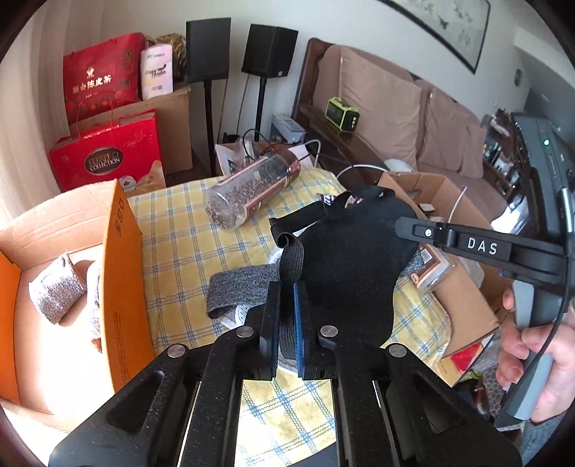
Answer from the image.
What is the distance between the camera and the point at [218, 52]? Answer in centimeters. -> The depth is 49.1 cm.
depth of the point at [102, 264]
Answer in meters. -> It's 0.125 m away.
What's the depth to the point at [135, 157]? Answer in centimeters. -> Maybe 45.1 cm.
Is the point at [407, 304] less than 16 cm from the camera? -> no
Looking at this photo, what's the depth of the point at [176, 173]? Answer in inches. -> Roughly 25.3 in from the viewpoint.
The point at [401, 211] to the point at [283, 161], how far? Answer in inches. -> About 7.8 in, straight-line.
